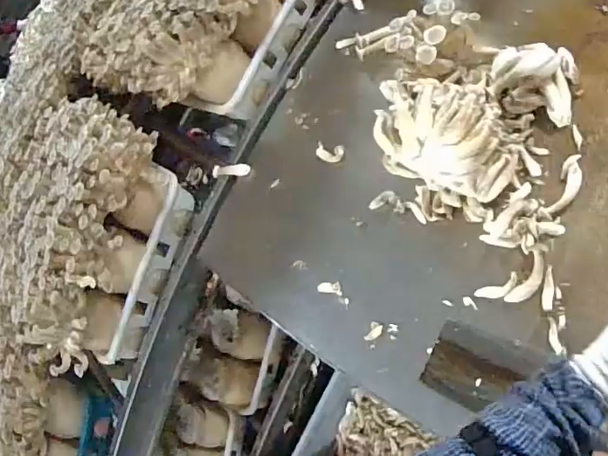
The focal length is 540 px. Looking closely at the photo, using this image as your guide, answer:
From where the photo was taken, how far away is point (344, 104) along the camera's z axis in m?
0.959

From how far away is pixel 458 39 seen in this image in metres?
0.784

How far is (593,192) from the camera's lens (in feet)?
2.138

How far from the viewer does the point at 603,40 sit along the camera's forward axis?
27.09 inches

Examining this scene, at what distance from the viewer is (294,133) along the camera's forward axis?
39.85 inches

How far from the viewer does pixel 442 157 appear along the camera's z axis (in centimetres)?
67.4

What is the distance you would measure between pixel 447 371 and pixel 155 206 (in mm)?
670

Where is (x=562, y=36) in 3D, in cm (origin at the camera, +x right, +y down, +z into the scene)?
(39.3, -30.6, 73.2)

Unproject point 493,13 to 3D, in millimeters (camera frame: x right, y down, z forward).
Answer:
(314, -377, 839)

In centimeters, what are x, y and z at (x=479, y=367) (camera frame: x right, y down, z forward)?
(22.7, 19.1, 68.1)

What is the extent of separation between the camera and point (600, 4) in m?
0.704

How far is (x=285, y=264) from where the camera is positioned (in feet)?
3.096

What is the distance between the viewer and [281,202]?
969 millimetres
